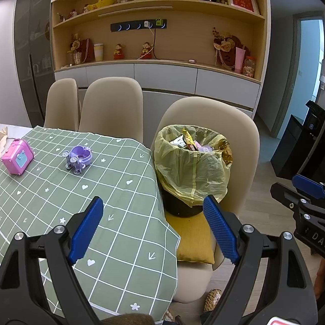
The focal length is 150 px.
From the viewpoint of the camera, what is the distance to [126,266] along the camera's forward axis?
8.17 inches

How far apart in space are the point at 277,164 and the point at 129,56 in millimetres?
1993

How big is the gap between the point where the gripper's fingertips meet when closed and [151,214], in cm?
17.1

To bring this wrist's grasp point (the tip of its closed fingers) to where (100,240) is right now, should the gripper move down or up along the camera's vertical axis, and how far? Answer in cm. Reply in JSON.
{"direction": "down", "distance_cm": 11.1}

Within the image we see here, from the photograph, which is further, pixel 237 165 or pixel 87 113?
pixel 87 113

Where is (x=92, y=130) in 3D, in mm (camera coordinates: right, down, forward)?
(-441, -200, 884)

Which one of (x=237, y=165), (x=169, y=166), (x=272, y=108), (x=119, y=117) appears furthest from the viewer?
(x=272, y=108)

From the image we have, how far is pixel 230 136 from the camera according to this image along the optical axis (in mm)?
488

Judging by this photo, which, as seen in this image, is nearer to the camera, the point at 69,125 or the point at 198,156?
the point at 198,156

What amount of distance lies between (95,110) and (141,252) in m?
0.835

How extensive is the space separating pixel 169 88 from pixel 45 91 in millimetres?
1309

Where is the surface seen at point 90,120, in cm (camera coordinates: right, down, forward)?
(-44.6, -25.8, 85.2)

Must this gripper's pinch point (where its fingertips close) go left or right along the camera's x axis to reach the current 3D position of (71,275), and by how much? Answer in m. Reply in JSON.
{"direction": "left", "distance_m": 0.027}

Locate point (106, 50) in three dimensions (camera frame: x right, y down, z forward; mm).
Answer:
(-489, -1008, 1038)

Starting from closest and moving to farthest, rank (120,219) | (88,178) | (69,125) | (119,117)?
1. (120,219)
2. (88,178)
3. (119,117)
4. (69,125)

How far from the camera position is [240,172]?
1.613 feet

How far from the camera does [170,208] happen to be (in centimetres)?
50.9

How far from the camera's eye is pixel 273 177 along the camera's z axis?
1.473 meters

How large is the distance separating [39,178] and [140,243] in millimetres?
323

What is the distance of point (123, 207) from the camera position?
0.295m

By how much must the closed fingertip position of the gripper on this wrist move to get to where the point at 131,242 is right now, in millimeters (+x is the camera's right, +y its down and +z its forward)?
(-44, 110, 111)

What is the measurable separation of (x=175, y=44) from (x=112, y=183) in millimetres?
1133

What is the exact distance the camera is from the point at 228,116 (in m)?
0.483

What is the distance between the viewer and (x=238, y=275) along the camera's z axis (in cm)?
4.2

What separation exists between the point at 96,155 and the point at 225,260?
1.049 m

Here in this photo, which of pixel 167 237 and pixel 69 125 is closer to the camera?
pixel 167 237

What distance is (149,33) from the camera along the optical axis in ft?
2.903
